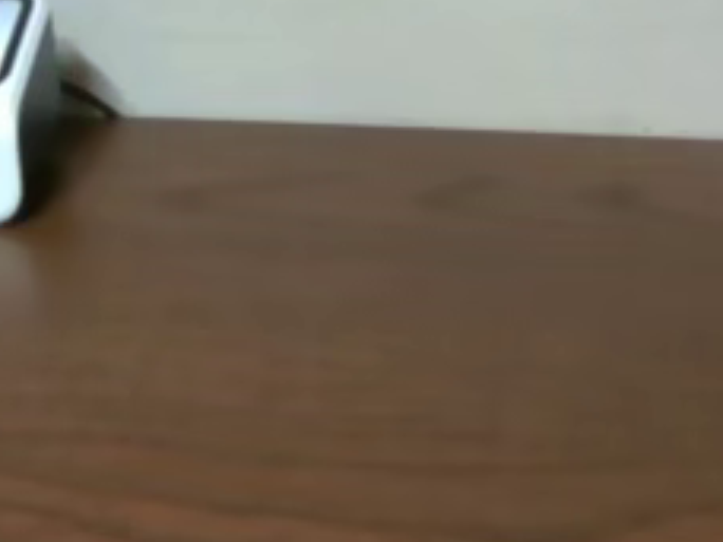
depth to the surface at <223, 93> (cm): 61
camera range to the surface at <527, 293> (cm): 45
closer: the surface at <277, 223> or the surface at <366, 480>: surface at <366, 480>
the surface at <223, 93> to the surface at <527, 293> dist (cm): 25
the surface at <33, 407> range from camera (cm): 38
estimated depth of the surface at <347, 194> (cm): 53
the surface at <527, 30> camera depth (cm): 58
